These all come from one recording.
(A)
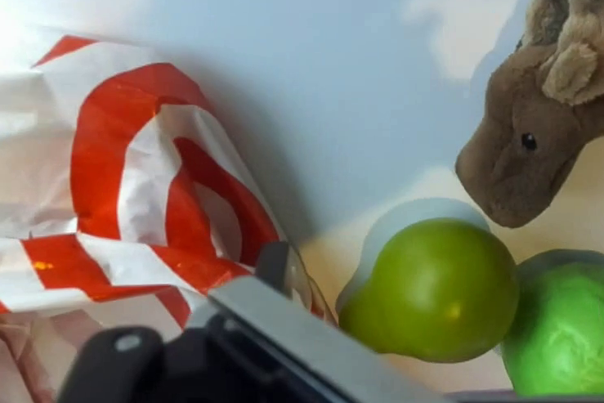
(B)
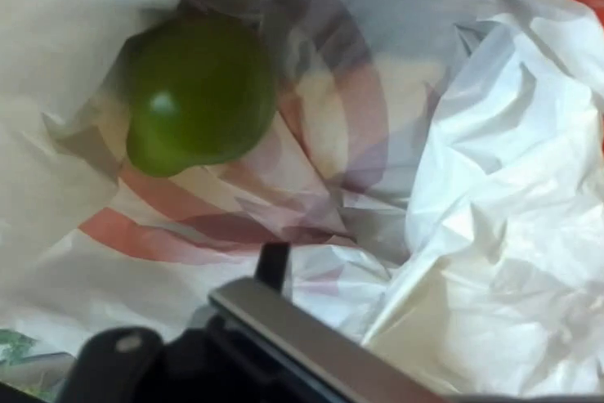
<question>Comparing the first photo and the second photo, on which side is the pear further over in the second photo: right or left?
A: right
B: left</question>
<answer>B</answer>
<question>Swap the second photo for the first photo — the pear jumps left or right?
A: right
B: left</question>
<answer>A</answer>
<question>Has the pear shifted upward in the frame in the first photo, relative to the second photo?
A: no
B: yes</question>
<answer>A</answer>
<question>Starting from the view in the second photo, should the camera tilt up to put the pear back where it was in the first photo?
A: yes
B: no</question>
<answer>A</answer>
